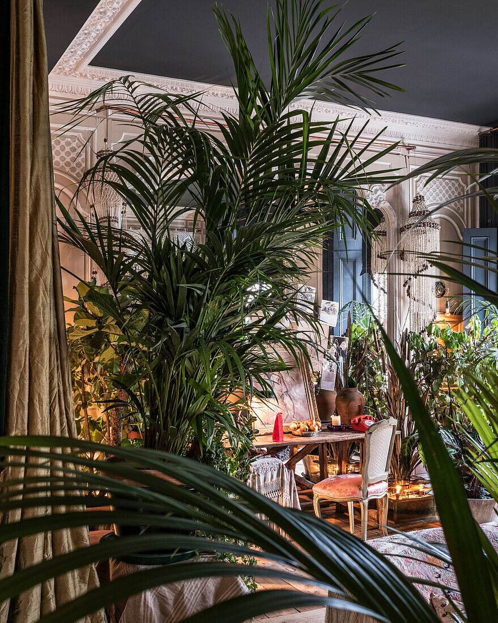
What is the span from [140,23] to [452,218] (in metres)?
4.74

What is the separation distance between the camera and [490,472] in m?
0.90

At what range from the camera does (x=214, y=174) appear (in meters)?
2.05

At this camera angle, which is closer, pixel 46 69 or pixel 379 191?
pixel 46 69

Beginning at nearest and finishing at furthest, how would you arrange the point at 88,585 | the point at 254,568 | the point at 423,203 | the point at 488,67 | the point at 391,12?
the point at 254,568
the point at 88,585
the point at 391,12
the point at 488,67
the point at 423,203

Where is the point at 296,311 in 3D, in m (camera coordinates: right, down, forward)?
(0.20, 0.00, 2.26)

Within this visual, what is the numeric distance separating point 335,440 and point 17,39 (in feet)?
11.4

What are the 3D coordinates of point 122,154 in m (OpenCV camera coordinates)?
(-1.22, -1.51, 5.25)

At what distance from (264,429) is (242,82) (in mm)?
3098

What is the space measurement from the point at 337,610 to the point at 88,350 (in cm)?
202

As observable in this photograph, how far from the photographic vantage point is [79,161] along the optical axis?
568 cm

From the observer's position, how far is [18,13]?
1.85m

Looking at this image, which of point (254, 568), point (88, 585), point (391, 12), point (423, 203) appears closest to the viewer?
point (254, 568)

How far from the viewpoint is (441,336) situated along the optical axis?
5754 mm

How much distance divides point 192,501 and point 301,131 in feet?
5.25

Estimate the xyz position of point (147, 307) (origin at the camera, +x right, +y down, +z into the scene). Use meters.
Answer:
(-0.39, -0.01, 2.07)

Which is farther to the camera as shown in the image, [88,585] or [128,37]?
[128,37]

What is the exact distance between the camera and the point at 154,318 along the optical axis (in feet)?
6.53

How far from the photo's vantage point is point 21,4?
1.83 m

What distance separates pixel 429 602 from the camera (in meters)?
1.93

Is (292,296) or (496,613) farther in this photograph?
(292,296)

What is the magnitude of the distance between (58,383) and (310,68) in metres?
1.46

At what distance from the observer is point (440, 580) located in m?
2.26
